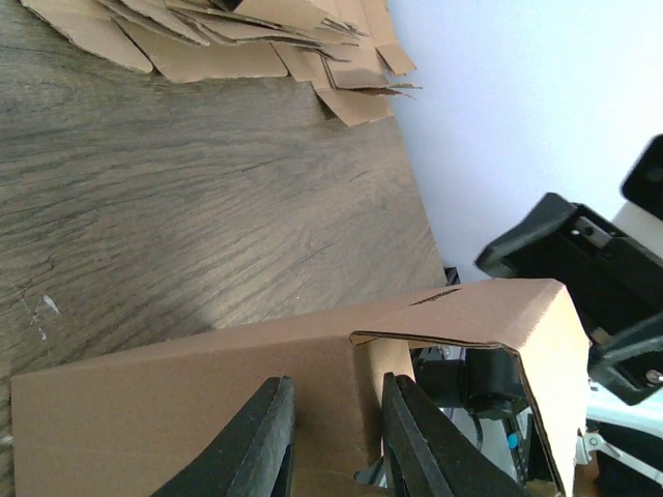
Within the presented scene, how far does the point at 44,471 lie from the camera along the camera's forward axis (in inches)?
6.88

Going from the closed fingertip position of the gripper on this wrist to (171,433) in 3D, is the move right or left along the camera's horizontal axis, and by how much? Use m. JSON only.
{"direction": "left", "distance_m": 0.051}

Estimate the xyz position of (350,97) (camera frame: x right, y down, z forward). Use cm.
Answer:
(2.0, -20.5, 53.9)

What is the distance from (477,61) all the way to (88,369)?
0.71 metres

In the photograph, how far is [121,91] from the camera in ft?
0.91

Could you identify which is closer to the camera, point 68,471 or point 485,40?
point 68,471

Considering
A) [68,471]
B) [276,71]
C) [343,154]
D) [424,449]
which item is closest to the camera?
[424,449]

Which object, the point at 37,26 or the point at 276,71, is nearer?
the point at 37,26

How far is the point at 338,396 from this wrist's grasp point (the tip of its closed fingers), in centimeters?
0.3

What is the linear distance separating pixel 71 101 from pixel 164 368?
20.7cm

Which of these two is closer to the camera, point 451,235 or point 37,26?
point 37,26

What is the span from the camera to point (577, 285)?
9.92 inches

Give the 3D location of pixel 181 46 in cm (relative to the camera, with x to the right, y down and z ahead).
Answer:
(-12.0, -16.0, 31.3)

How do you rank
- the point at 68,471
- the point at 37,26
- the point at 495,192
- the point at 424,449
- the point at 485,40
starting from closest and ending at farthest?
the point at 424,449 < the point at 68,471 < the point at 37,26 < the point at 485,40 < the point at 495,192

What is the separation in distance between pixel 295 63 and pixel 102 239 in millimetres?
303

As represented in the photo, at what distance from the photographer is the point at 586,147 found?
64.1 cm

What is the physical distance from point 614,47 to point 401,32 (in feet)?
1.07

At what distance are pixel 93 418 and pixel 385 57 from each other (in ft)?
2.17

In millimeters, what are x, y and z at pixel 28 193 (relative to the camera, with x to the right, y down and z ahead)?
(-168, -32, 220)

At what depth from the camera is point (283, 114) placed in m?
0.43

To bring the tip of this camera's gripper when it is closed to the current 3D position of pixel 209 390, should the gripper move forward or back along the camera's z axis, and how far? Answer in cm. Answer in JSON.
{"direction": "forward", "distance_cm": 2.2}

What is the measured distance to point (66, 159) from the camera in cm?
23.9

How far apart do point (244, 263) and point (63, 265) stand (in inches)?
5.53

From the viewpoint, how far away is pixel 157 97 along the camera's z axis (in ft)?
0.99

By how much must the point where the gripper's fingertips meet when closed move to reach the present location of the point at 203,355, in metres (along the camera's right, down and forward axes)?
(-0.040, -0.004, 0.025)

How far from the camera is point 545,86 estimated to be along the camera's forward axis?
63.8cm

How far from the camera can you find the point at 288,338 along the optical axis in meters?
0.11
